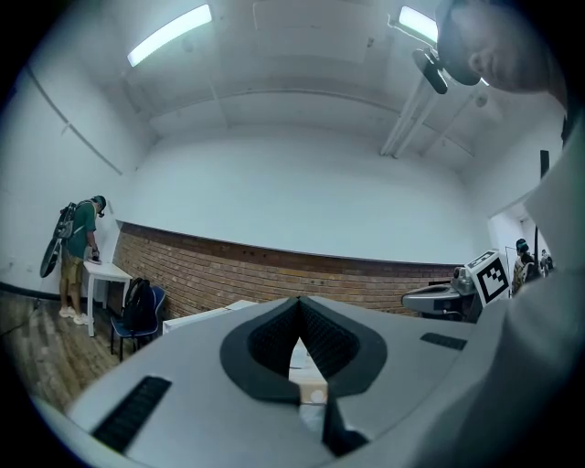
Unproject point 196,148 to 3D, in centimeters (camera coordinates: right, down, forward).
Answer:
(-141.2, -121.2, 155.5)

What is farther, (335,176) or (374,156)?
(374,156)

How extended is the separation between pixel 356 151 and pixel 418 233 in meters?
1.216

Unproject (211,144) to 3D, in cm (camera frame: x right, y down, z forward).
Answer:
(-115.1, -122.4, 156.1)

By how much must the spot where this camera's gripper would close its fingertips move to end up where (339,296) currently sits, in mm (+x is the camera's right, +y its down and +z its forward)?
(393, 516, 1021)

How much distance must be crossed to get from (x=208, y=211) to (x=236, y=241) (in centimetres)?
45.7

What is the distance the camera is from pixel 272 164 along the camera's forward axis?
1.414 m

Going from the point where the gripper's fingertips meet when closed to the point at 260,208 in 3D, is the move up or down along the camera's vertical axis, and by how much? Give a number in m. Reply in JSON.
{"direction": "up", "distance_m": 0.274}

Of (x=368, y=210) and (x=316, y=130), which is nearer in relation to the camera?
(x=368, y=210)

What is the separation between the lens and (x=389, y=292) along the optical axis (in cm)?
113.1

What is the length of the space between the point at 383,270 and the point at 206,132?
3015 mm

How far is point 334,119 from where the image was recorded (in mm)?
1498

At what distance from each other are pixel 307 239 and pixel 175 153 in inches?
93.37

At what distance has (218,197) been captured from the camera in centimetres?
128.2

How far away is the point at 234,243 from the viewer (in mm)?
1159

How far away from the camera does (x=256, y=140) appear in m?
1.559

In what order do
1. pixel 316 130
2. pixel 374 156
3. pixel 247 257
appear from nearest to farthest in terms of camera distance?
pixel 247 257
pixel 374 156
pixel 316 130

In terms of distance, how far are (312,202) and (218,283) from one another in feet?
3.839

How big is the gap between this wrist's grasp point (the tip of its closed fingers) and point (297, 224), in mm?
1095

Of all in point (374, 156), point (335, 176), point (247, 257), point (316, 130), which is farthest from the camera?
point (316, 130)

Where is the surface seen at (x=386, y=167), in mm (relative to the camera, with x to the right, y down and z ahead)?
(1148, -816, 1451)

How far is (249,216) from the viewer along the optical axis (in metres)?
1.218

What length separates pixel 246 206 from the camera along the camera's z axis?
4.104 feet

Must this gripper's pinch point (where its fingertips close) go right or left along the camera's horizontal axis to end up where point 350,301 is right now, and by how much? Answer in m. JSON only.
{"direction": "right", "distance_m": 0.495}

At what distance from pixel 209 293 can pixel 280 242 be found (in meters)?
0.837

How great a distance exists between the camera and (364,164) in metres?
1.445

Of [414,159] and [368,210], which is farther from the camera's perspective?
[414,159]
